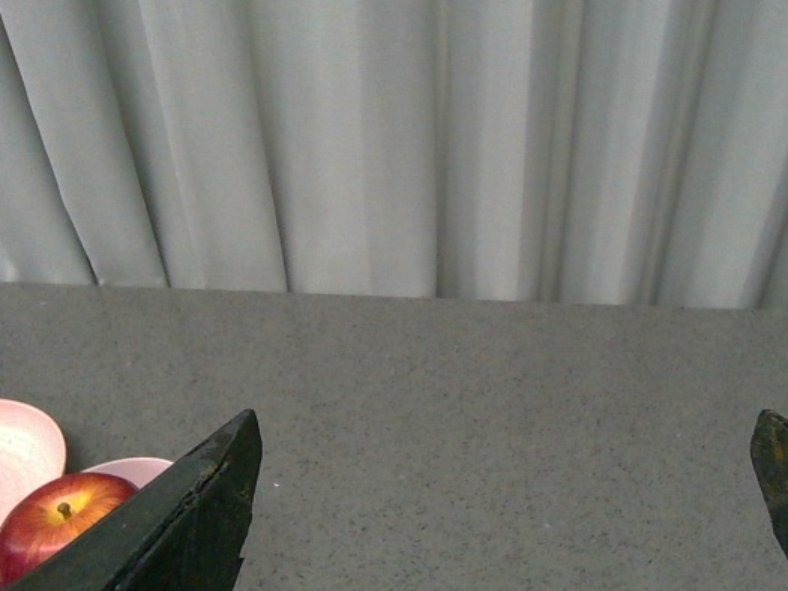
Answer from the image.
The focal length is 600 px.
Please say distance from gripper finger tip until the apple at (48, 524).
32.4 centimetres.
